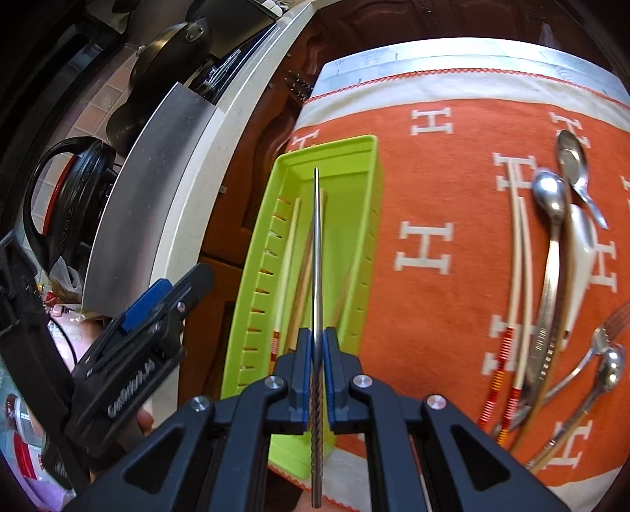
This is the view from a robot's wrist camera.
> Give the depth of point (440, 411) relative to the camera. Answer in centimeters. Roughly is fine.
6 cm
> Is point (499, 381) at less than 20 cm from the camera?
Yep
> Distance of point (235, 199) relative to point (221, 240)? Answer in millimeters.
63 mm
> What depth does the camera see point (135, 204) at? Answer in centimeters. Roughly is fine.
23 cm
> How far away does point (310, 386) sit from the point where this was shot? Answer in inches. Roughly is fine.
3 in
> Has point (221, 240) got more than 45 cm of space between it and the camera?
Nope
